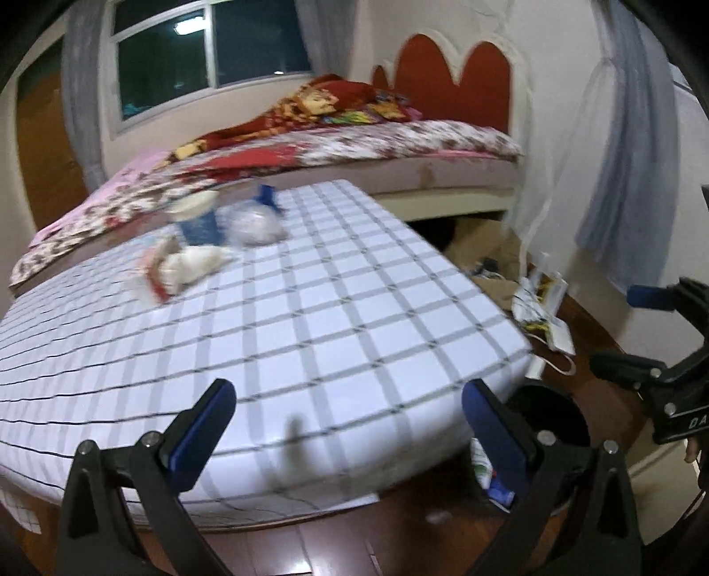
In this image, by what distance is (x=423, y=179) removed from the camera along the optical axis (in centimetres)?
71.1

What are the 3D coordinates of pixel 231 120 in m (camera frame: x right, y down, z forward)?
(-0.838, -1.327, 1.527)

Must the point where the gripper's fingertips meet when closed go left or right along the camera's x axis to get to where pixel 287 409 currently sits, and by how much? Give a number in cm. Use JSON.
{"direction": "left", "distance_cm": 3.9}

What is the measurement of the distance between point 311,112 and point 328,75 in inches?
18.07

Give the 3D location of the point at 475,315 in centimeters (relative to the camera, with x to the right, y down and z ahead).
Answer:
(11.2, 1.1, 21.7)

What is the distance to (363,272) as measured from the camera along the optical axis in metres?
0.280

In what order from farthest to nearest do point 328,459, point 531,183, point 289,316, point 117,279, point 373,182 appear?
point 531,183
point 373,182
point 117,279
point 289,316
point 328,459

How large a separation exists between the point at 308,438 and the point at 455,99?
4.496 ft

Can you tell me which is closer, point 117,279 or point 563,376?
point 117,279

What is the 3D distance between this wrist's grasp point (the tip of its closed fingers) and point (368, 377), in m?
0.057

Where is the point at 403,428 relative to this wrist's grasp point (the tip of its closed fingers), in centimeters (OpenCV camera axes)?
(3.7, 4.7, 3.1)

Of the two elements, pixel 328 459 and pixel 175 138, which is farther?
pixel 175 138

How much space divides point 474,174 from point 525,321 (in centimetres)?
51.0

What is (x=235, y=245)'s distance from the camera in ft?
1.210

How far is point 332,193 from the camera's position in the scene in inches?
19.79

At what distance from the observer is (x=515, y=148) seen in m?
0.705

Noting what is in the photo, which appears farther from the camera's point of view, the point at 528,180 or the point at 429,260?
the point at 528,180

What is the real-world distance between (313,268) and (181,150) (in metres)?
1.353

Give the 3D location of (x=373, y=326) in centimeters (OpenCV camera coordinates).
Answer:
(2.2, 2.0, 22.1)

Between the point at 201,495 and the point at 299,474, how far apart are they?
7.7 cm

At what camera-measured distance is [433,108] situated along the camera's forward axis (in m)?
1.075

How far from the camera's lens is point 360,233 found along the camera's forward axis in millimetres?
351

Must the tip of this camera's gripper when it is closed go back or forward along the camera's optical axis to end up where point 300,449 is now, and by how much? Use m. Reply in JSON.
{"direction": "forward", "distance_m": 0.019}

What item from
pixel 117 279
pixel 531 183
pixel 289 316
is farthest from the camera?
pixel 531 183

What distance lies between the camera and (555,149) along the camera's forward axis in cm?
61.8

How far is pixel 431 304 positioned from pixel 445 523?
484 millimetres

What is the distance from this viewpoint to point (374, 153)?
0.622 meters
